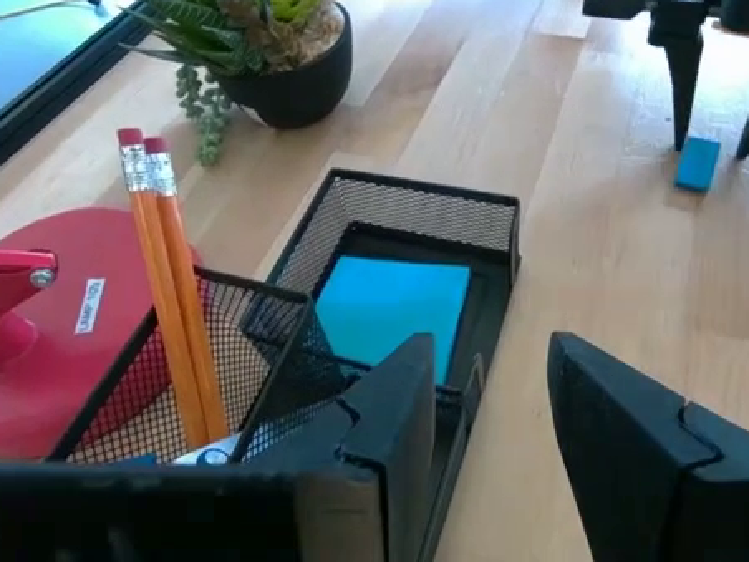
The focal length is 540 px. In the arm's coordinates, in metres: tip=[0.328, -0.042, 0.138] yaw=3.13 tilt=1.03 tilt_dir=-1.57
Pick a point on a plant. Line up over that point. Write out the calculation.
Plant: at (236, 5)
Going straight down, the gripper lands at: (468, 536)
Error right in the picture ≈ -0.123 m
Error up in the picture ≈ 0.257 m
Picture right, in the arm's axes = (cos(yaw), sin(yaw)) = (cos(3.13), sin(3.13)) = (-1.000, 0.012)
Picture up, in the arm's axes = (-sin(yaw), cos(yaw)) = (-0.012, -1.000)
Move = error right × picture right + error up × picture up = -0.123 × (-1.000, 0.012) + 0.257 × (-0.012, -1.000) = (0.120, -0.258) m
Target = tip + move = (0.328, -0.042) + (0.120, -0.258) = (0.448, -0.300) m
Length of the move = √(0.120² + (-0.258)²) = 0.285 m
Lined up before the move (within 0.02 m)? 0.285 ≥ 0.02, so no
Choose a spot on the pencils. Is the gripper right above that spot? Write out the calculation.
Pencils: at (168, 289)
Going straight down, the gripper lands at: (468, 536)
Error right in the picture ≈ -0.100 m
Error up in the picture ≈ 0.055 m
Picture right, in the arm's axes = (cos(yaw), sin(yaw)) = (cos(3.13), sin(3.13)) = (-1.000, 0.012)
Picture up, in the arm's axes = (-sin(yaw), cos(yaw)) = (-0.012, -1.000)
Move = error right × picture right + error up × picture up = -0.100 × (-1.000, 0.012) + 0.055 × (-0.012, -1.000) = (0.099, -0.056) m
Target = tip + move = (0.328, -0.042) + (0.099, -0.056) = (0.427, -0.098) m
Length of the move = √(0.099² + (-0.056)²) = 0.114 m
Lined up (within 0.02 m)? 0.114 ≥ 0.02, so no
